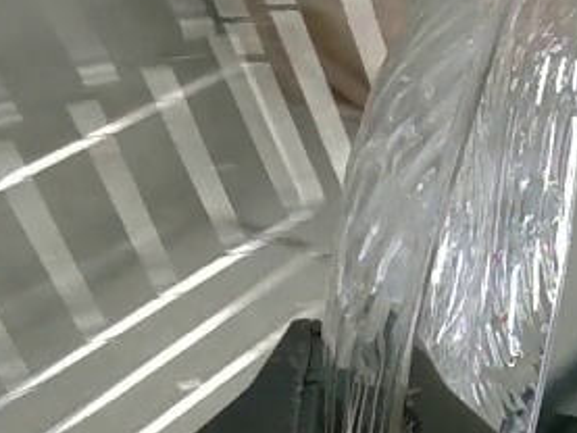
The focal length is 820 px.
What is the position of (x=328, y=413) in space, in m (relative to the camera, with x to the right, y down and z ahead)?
(0.006, 0.027, 0.112)

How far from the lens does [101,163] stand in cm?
30.5

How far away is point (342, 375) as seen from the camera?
113 mm

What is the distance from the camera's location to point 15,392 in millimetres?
291

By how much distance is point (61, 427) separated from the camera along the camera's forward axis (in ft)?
0.985

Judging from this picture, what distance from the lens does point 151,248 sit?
0.318 m

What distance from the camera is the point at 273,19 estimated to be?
0.327m

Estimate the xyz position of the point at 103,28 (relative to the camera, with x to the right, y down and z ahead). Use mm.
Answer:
(-67, -69, 304)

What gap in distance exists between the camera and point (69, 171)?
11.79 inches

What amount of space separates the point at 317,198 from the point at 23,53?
0.443ft

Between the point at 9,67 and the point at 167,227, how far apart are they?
0.082 m

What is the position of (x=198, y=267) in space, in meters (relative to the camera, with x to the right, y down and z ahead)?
(-0.035, 0.021, 0.330)

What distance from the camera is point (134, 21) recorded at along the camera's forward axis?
31.1 cm

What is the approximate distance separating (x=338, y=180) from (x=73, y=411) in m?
0.148

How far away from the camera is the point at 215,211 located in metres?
0.333

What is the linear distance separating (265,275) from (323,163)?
2.22 inches
